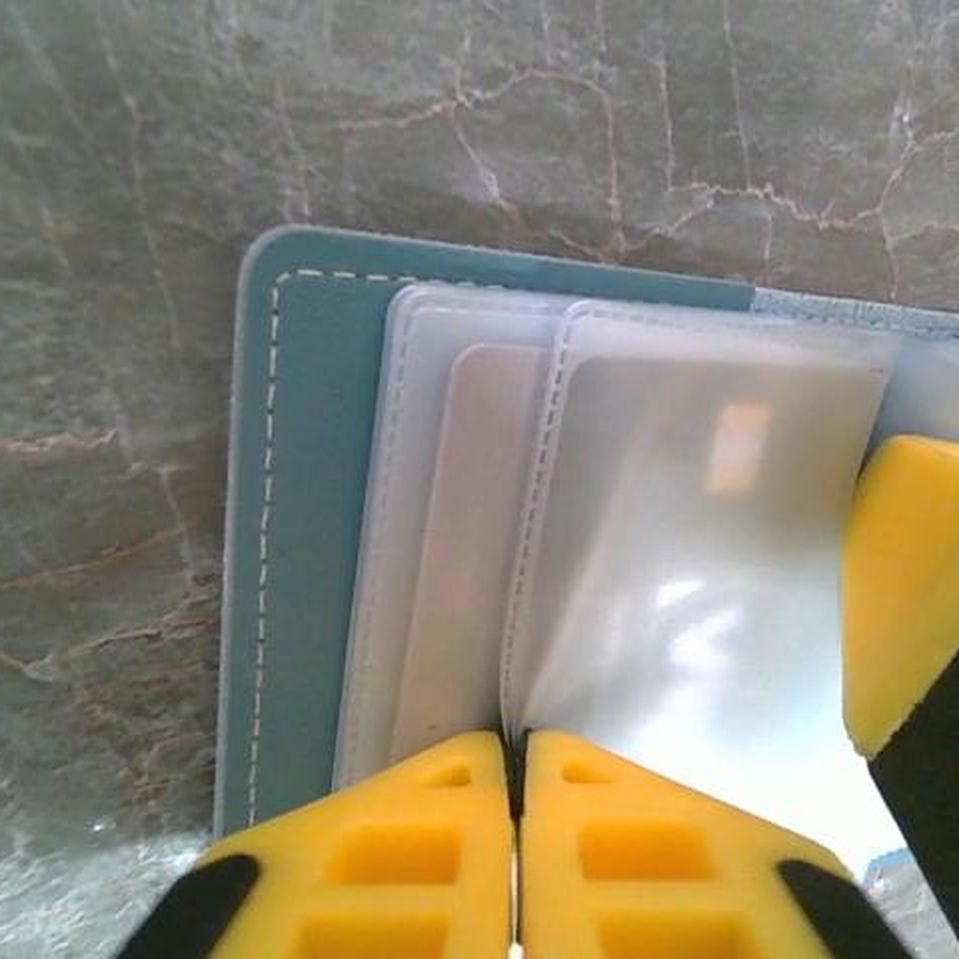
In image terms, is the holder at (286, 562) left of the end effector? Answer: Yes
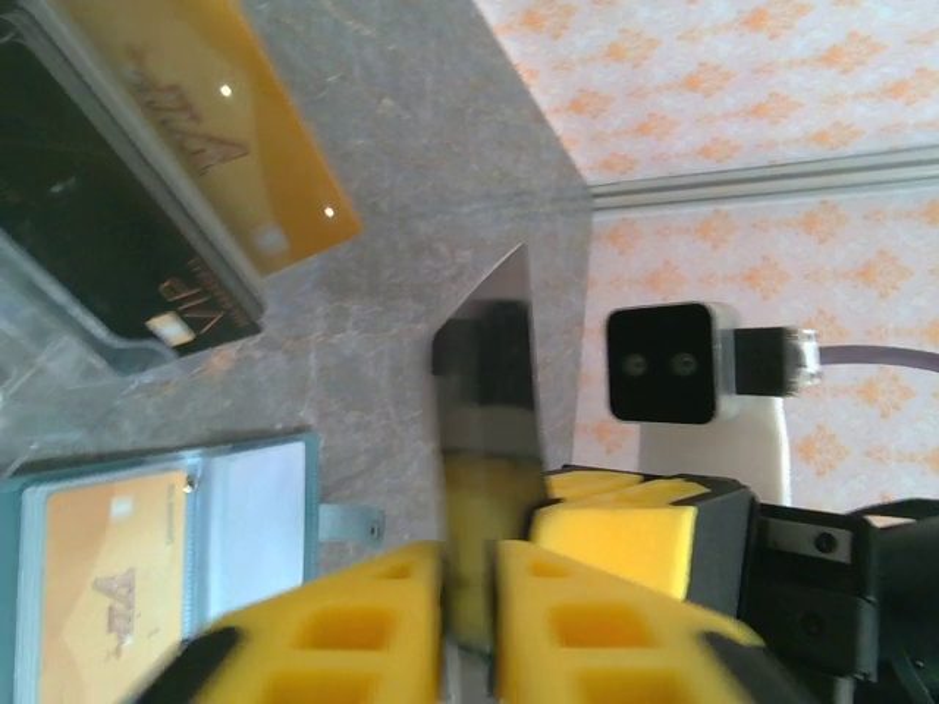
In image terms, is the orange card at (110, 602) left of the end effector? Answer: Yes
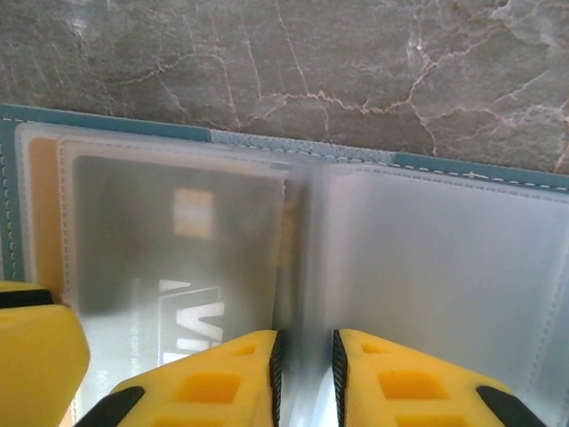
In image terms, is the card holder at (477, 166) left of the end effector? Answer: No
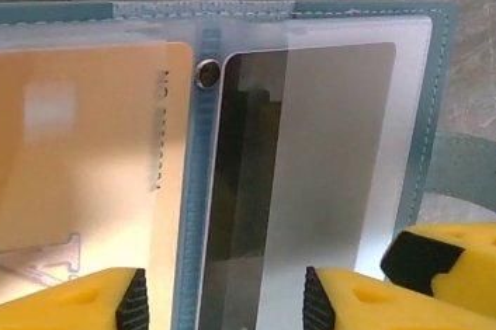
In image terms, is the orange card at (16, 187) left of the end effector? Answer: Yes
